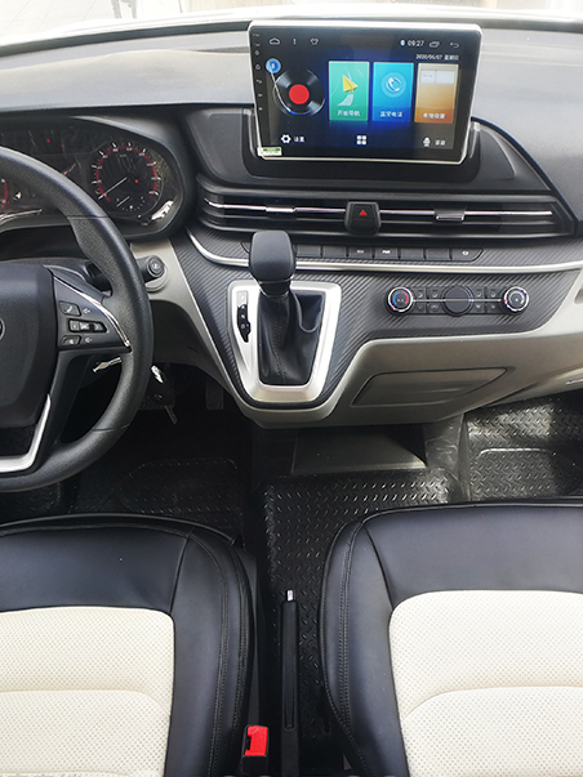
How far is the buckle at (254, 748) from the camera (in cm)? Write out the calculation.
Edge pixels: (255, 724), (253, 776)
Physical size ≈ 6.8 cm
Size in pixels = √((255 - 253)² + (776 - 724)²) = 52 px
Focal length ≈ 910 px
Depth = focal length × physical size / size in pixels = 910 × 6.8 / 52 = 119.0 cm
